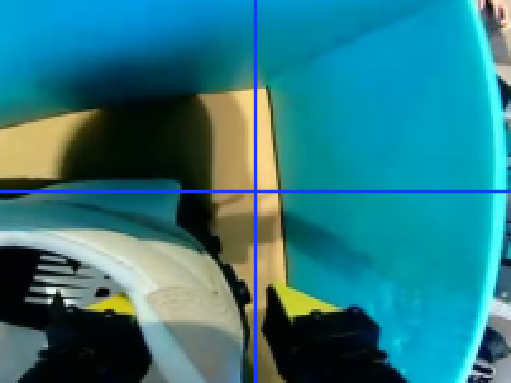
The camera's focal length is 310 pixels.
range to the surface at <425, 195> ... 3.4 inches
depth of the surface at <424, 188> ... 3.4 inches
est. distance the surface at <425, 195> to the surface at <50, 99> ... 5.8 inches
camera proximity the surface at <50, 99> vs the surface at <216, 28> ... the surface at <216, 28>
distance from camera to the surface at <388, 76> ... 3.5 inches
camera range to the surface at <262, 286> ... 7.5 inches
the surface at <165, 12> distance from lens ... 2.4 inches
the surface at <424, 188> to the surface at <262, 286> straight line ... 5.1 inches
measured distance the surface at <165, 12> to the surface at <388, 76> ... 2.8 inches
